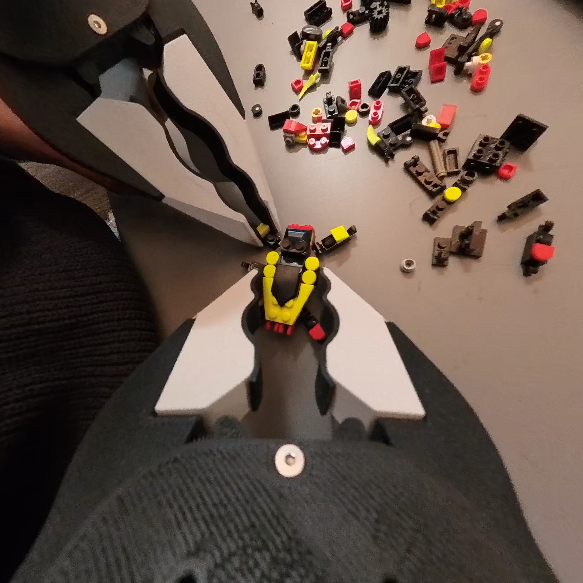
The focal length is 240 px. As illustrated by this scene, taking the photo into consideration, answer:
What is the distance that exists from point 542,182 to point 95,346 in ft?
0.891

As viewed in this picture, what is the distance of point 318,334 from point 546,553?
0.141 m

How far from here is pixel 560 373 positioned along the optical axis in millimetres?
121

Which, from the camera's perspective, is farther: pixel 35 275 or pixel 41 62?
pixel 35 275

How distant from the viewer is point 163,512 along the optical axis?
4.3cm

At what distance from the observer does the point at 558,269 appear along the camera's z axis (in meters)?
0.128

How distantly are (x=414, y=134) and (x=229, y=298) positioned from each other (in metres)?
0.154

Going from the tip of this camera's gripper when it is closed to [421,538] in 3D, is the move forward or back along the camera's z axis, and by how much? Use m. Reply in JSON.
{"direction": "back", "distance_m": 0.112}

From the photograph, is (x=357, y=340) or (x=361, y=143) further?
(x=361, y=143)

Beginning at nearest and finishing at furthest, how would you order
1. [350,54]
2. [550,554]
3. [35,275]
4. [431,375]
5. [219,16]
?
[431,375]
[550,554]
[35,275]
[350,54]
[219,16]

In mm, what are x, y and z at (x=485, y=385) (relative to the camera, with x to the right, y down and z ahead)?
(101, 49, 127)

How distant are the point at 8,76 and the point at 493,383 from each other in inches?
9.60

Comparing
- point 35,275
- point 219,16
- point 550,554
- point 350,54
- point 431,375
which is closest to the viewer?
point 431,375

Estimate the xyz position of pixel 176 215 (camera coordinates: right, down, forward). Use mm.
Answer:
(-89, -59, 191)

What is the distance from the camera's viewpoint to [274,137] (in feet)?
0.597

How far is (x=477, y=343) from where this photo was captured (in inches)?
5.16

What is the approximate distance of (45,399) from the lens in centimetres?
12.4

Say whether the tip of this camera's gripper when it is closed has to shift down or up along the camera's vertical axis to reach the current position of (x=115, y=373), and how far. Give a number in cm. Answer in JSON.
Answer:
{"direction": "down", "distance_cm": 6.4}

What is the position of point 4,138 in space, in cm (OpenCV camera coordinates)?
(-15.3, -8.2, 13.1)

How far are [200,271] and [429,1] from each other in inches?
9.76

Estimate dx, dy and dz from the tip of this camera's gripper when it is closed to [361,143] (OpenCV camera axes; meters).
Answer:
(0.048, -0.086, 0.013)

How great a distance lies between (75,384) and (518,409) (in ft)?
0.764

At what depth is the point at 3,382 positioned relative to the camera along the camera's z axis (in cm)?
11.5

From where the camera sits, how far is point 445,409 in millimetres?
63

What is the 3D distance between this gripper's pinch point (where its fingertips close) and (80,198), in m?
0.209

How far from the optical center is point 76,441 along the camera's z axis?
13.1 cm

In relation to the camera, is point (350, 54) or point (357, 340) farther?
point (350, 54)
